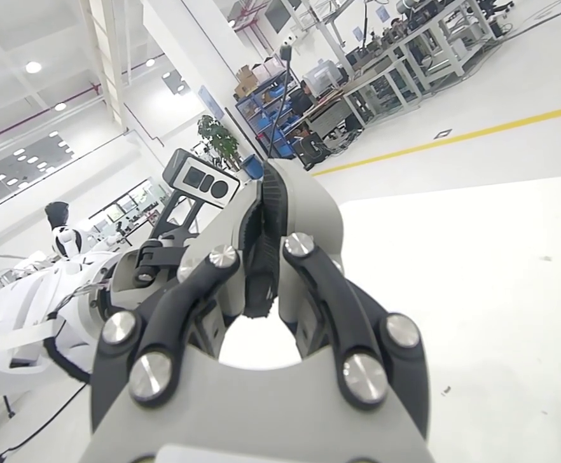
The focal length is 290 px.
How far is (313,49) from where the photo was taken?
16.363ft

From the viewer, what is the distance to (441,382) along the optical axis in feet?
1.179

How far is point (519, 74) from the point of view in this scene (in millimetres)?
2453

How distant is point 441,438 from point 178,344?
1.139 ft

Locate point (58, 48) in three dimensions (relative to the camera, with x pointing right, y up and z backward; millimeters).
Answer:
(-4381, 3569, -4694)

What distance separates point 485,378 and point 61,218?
318.9 centimetres

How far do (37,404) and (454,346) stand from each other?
4.315m

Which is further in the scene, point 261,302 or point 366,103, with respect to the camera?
point 366,103

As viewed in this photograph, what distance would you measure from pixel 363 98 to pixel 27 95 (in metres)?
6.634

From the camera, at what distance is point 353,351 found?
74 millimetres

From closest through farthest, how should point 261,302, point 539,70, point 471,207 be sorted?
point 261,302 → point 471,207 → point 539,70

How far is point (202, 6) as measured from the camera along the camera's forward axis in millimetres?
4226

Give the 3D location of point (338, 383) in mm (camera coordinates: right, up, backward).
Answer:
(12, -31, -70)

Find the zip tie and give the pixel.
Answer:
[286,54]

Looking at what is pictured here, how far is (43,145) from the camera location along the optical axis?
578.8 centimetres

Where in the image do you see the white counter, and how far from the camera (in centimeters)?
(498, 269), 41.2 centimeters

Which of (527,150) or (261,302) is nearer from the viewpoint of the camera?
(261,302)

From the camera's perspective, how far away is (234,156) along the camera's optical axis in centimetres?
568.8

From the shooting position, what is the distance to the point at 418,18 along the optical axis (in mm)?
3267
